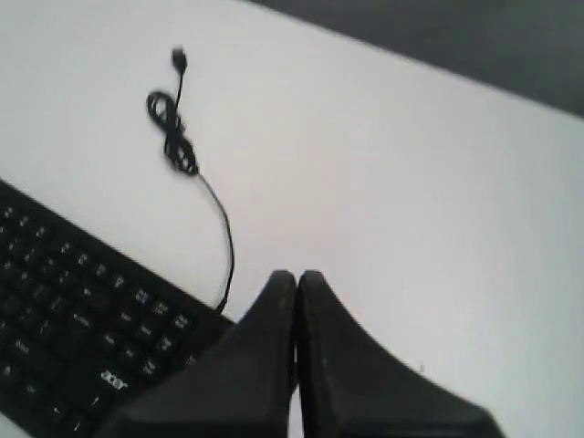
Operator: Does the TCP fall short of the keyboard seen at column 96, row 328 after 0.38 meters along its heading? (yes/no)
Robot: no
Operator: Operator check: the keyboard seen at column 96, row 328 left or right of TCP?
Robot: left
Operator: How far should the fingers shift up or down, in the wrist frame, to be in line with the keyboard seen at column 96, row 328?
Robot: 0.139 meters down
